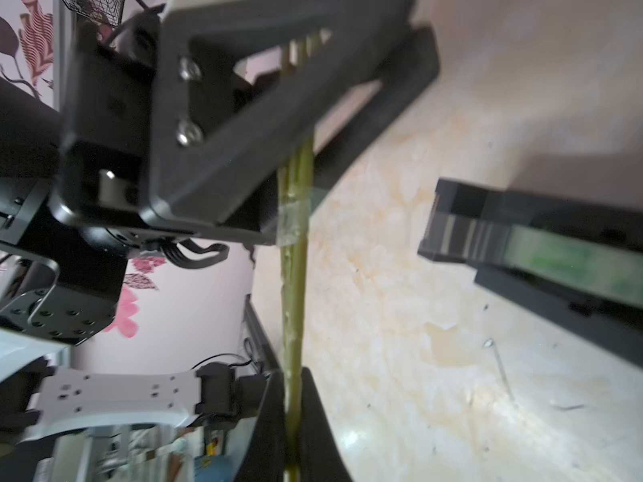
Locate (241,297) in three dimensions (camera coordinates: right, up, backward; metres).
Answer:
(-0.239, -0.151, -0.773)

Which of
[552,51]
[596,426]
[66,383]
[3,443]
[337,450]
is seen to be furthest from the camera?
[66,383]

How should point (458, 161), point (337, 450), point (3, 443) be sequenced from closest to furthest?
point (337, 450)
point (458, 161)
point (3, 443)

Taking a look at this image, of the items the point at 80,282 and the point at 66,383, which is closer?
the point at 80,282

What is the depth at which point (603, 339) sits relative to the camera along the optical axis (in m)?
0.099

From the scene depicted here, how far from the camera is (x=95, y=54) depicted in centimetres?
7.8

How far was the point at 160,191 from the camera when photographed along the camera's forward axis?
0.070 metres

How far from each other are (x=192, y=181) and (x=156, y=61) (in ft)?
0.161

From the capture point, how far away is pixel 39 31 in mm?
447

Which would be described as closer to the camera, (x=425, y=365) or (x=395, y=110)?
(x=395, y=110)

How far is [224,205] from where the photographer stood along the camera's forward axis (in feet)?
0.260

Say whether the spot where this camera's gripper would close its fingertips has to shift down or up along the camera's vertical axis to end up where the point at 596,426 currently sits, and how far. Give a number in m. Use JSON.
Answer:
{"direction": "down", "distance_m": 0.031}

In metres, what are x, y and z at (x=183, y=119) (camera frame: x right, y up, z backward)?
(-0.041, 0.034, -0.075)

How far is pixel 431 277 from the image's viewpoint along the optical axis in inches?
8.76

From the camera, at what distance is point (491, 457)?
17.9 centimetres

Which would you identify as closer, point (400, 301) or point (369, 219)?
point (400, 301)

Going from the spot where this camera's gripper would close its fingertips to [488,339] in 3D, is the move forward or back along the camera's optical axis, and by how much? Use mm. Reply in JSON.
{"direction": "forward", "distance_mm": 88}

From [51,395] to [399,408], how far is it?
1.267 ft

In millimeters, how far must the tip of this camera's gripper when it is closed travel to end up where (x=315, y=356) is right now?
305

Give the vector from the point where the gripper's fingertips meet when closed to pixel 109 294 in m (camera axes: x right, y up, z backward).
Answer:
(-0.122, 0.016, -0.060)

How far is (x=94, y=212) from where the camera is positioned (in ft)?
0.253

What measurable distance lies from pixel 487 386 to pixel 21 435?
432 millimetres

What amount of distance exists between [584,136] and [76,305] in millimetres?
291

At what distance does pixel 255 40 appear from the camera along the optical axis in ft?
0.254

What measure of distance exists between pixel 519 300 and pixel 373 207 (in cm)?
18.4

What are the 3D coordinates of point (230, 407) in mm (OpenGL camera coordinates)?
(-146, -246, -424)
